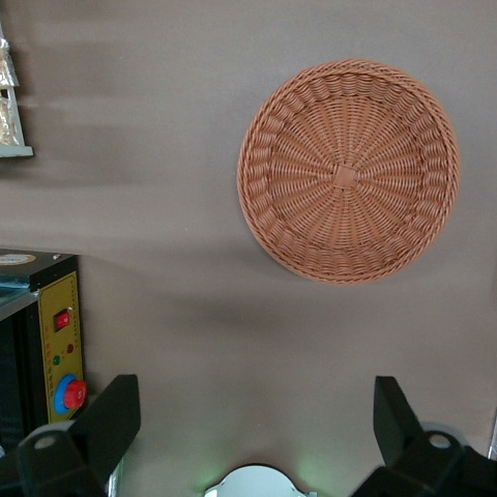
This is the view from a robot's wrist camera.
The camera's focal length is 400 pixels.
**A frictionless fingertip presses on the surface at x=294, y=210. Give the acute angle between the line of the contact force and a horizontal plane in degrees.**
86°.

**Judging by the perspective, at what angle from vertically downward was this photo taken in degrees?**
15°.

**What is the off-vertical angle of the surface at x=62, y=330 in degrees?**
3°.

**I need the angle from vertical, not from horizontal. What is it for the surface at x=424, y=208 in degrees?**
37°.

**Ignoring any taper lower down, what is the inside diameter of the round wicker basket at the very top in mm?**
275mm.

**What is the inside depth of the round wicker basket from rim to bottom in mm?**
48mm.

